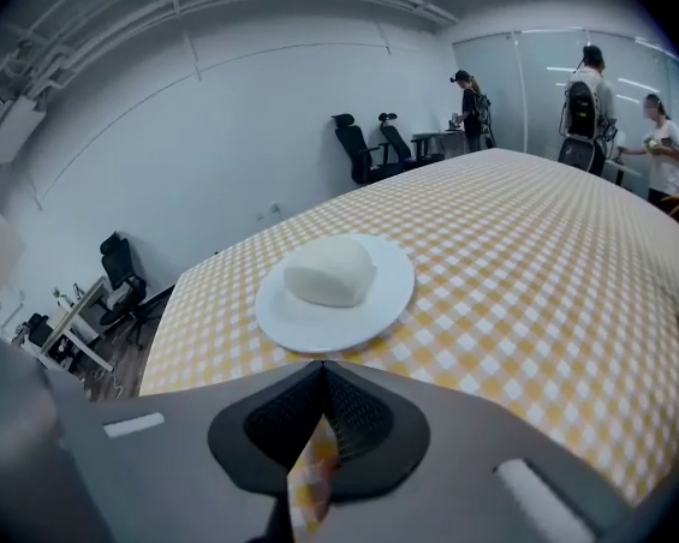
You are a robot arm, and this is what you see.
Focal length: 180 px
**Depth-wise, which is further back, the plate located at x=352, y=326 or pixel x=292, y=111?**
Pixel x=292, y=111 is more distant.

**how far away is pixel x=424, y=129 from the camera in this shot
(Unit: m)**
Estimated at 2.28 m.

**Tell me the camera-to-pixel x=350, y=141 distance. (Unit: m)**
Pixel x=350, y=141 sits about 1.85 m away.

